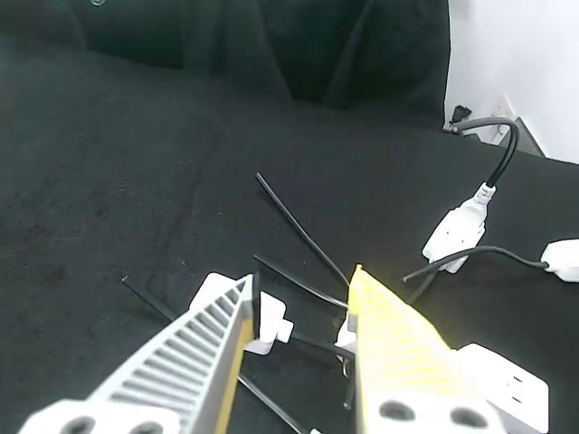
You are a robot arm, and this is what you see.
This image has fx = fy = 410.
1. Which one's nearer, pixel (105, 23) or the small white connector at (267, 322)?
The nearer to the camera, of pixel (105, 23) and the small white connector at (267, 322), is the small white connector at (267, 322).
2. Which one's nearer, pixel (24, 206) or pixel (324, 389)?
The nearer to the camera, of pixel (24, 206) and pixel (324, 389), is pixel (324, 389).
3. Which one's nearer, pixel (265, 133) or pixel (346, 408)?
The nearer to the camera, of pixel (265, 133) and pixel (346, 408), is pixel (346, 408).
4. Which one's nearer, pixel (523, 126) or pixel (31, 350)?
The nearer to the camera, of pixel (523, 126) and pixel (31, 350), is pixel (31, 350).
